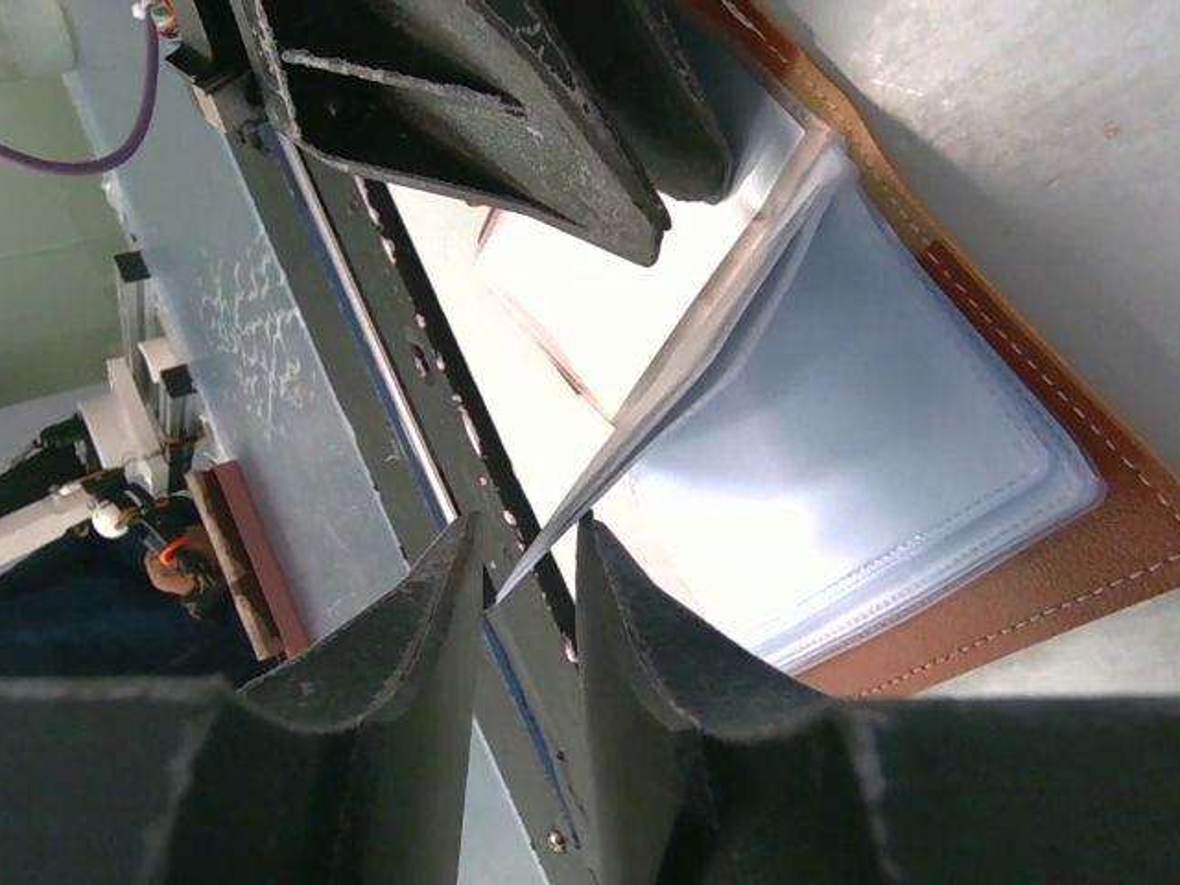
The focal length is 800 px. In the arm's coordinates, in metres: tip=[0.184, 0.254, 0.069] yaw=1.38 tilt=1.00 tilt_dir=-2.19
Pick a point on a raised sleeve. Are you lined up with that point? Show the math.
Raised sleeve: at (672, 378)
Going straight down, the gripper lands at: (715, 451)
Gap right in the picture ≈ -0.012 m
Gap up in the picture ≈ 0.014 m
Picture right, in the arm's axes = (cos(yaw), sin(yaw)) = (cos(1.38), sin(1.38)) = (0.190, 0.982)
Picture up, in the arm's axes = (-sin(yaw), cos(yaw)) = (-0.982, 0.190)
Move = gap right × picture right + gap up × picture up = -0.012 × (0.190, 0.982) + 0.014 × (-0.982, 0.190) = (-0.016, -0.009) m
Target = tip + move = (0.184, 0.254) + (-0.016, -0.009) = (0.168, 0.245) m
Distance to move = √((-0.016)² + (-0.009)²) = 0.018 m
Lined up (within 0.02 m)? 0.018 < 0.02, so yes
